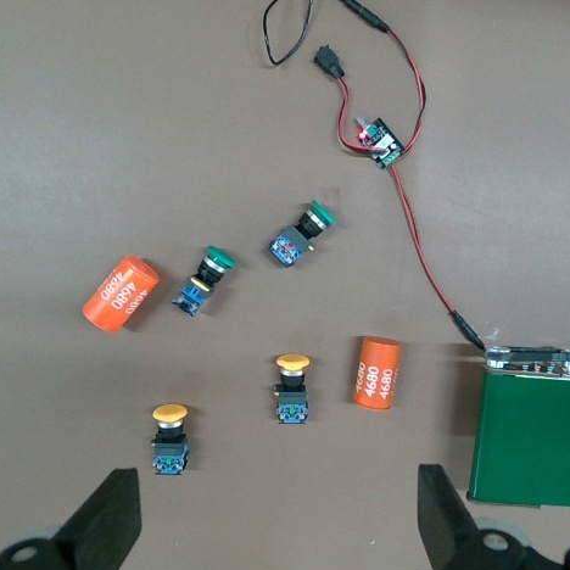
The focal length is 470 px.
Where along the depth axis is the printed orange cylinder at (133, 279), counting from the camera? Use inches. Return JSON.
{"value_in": 20.5}

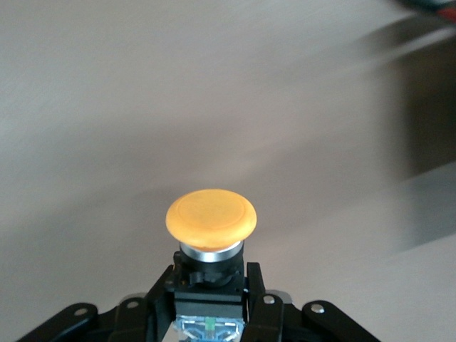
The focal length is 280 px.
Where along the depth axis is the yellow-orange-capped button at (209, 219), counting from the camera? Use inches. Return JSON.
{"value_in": 4.6}

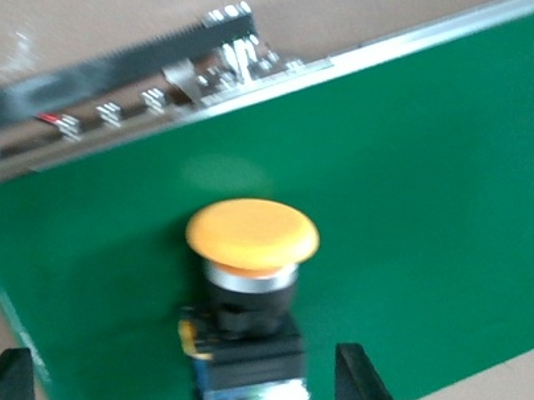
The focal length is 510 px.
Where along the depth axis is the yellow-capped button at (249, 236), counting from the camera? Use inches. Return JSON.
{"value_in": 6.5}

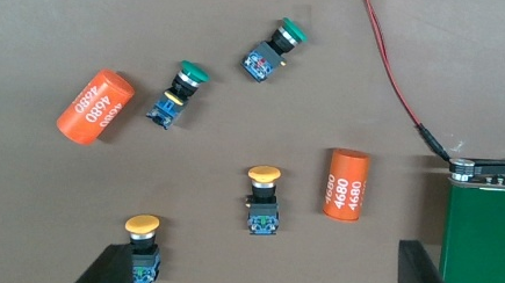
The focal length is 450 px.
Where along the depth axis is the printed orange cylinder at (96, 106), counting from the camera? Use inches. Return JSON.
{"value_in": 19.9}

